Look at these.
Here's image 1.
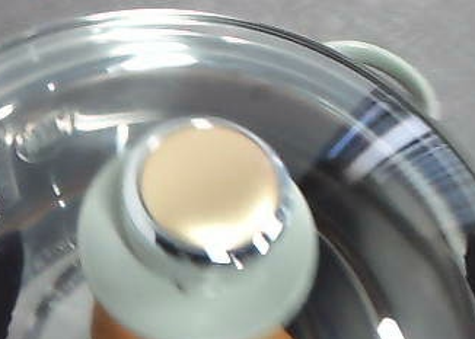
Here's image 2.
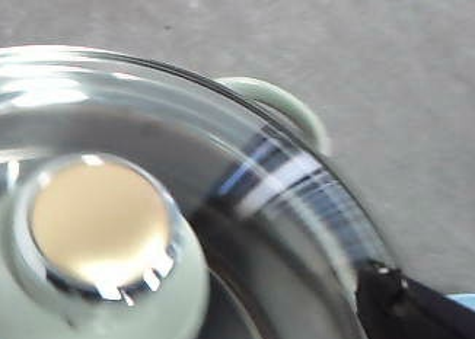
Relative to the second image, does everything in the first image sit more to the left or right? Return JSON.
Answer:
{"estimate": "right"}
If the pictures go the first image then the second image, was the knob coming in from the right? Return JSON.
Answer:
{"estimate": "yes"}
